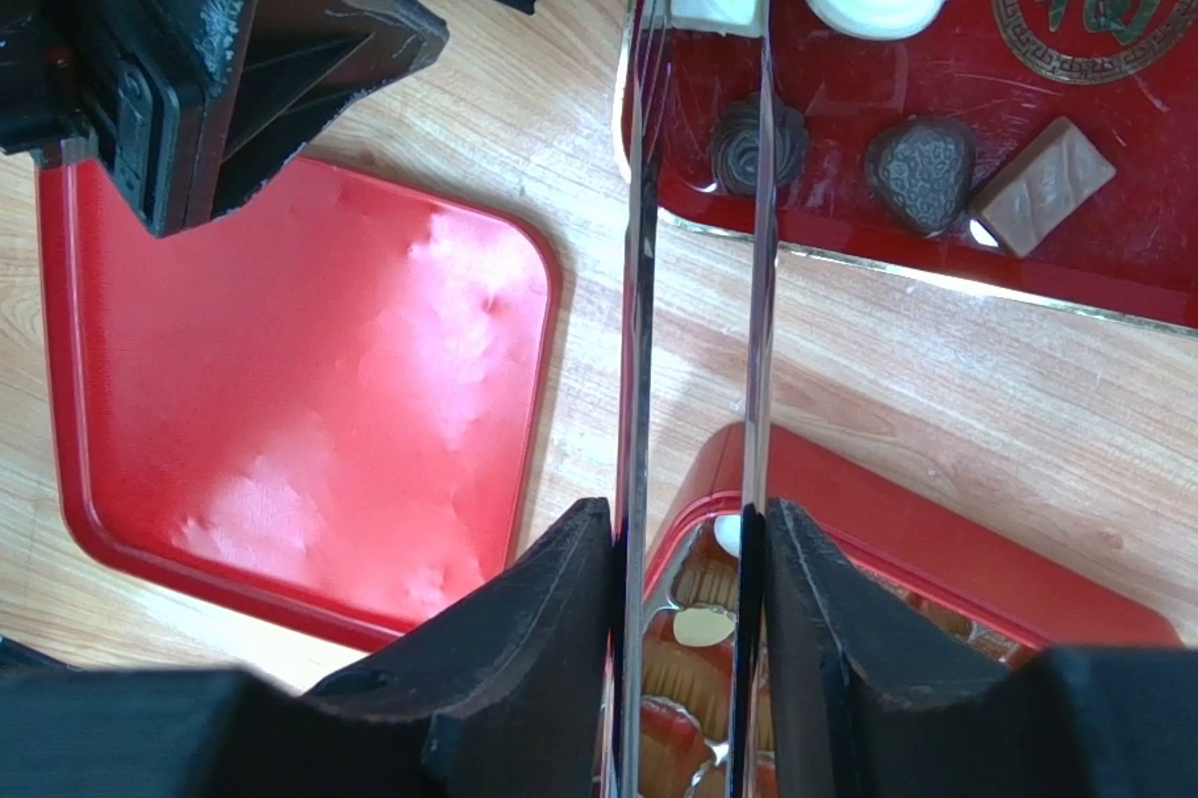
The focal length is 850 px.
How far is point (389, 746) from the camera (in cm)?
4.5
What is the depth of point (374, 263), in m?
0.289
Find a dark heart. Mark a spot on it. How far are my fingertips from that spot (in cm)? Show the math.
Where the fingertips would meet: at (680, 518), depth ≈ 14.9 cm
Dark heart: at (919, 162), depth ≈ 23.0 cm
Forward = object depth - fingertip depth = 23.0 - 14.9 = 8.1 cm
Right of the fingertips ≈ 6.5 cm
Down from the fingertips ≈ -8.7 cm
Distance = √(forward² + right² + down²) = √(8.1² + 6.5² + (-8.7)²) = 13.5 cm
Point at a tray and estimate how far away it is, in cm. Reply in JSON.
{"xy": [300, 352], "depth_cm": 30.7}
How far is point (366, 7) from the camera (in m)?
0.169
